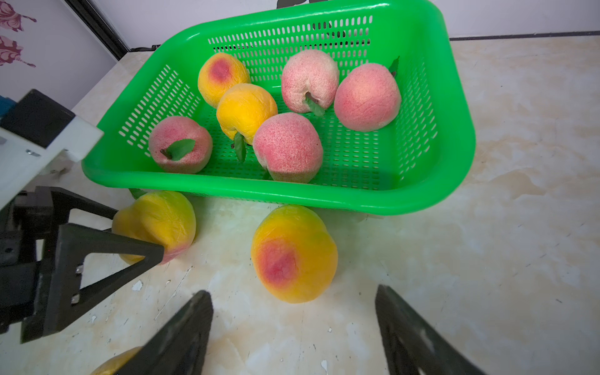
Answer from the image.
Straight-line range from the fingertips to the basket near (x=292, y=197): 0.07 m.
